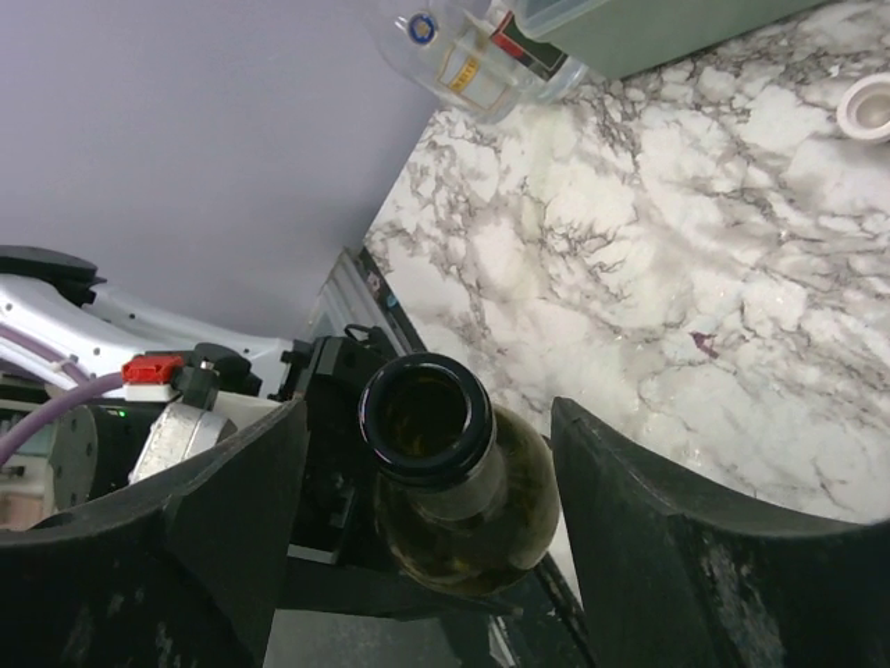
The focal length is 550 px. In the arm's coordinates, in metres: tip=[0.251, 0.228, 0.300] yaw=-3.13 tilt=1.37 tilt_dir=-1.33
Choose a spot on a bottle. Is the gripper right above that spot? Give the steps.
Bottle: pixel (487, 525)
Spot straight below the gripper: (796, 491)
Error right in the picture ≈ -0.022 m
Error up in the picture ≈ -0.028 m
Picture right, in the arm's axes = (cos(yaw), sin(yaw)) = (cos(-3.13), sin(-3.13)) = (-1.000, -0.012)
Picture up, in the arm's axes = (-sin(yaw), cos(yaw)) = (0.012, -1.000)
Move = error right * picture right + error up * picture up = -0.022 * (-1.000, -0.012) + (-0.028) * (0.012, -1.000) = (0.022, 0.028) m
New position = tip + move = (0.251, 0.228) + (0.022, 0.028) = (0.273, 0.256) m
Distance to move = sqrt(0.022^2 + 0.028^2) = 0.036 m
Lined up (within 0.02 m)? 0.036 >= 0.02, so no
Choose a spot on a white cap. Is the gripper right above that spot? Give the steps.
White cap: pixel (864, 110)
Spot straight below the gripper: (796, 491)
Error right in the picture ≈ 0.097 m
Error up in the picture ≈ 0.191 m
Picture right, in the arm's axes = (cos(yaw), sin(yaw)) = (cos(-3.13), sin(-3.13)) = (-1.000, -0.012)
Picture up, in the arm's axes = (-sin(yaw), cos(yaw)) = (0.012, -1.000)
Move = error right * picture right + error up * picture up = 0.097 * (-1.000, -0.012) + 0.191 * (0.012, -1.000) = (-0.095, -0.192) m
New position = tip + move = (0.251, 0.228) + (-0.095, -0.192) = (0.156, 0.036) m
Distance to move = sqrt((-0.095)^2 + (-0.192)^2) = 0.214 m
Lined up (within 0.02 m)? 0.214 >= 0.02, so no
